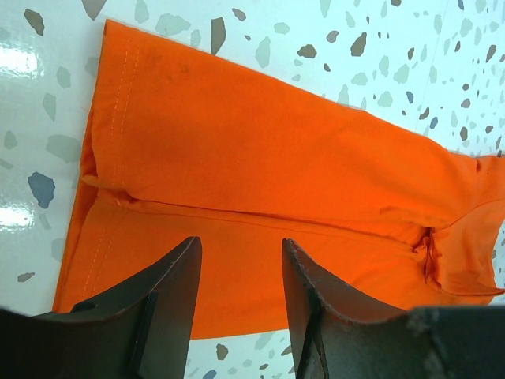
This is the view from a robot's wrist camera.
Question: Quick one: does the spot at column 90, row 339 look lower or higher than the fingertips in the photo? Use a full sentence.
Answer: The spot at column 90, row 339 is lower in the photo.

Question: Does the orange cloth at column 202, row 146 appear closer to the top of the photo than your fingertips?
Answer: Yes.

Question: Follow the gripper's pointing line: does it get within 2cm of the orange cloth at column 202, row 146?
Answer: no

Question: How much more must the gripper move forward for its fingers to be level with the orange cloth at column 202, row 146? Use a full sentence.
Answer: The axial distance from the jaws to the orange cloth at column 202, row 146 is 8.9cm.

